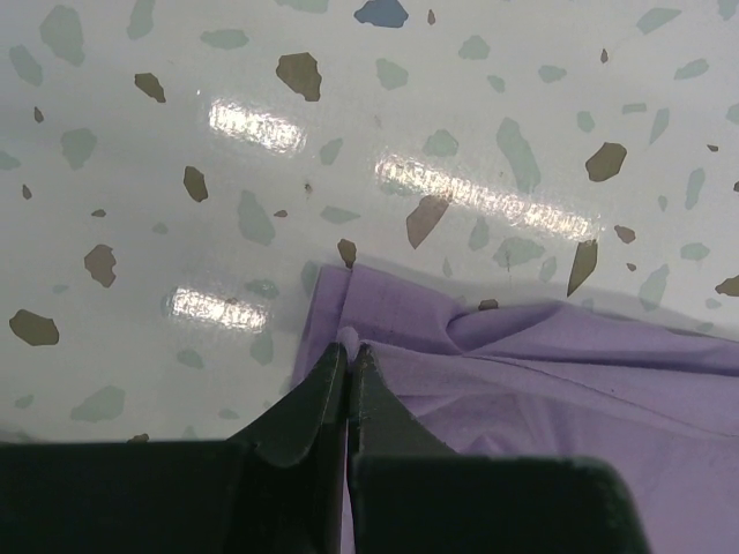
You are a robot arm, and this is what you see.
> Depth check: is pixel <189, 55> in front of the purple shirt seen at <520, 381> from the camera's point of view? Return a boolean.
True
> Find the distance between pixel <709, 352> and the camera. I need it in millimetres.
200 millimetres
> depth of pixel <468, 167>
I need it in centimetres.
18.4 centimetres
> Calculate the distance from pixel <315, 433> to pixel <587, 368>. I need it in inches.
6.1 inches
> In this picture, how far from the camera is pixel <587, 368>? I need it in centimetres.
19.4 centimetres
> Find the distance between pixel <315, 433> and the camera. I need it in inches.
3.1 inches
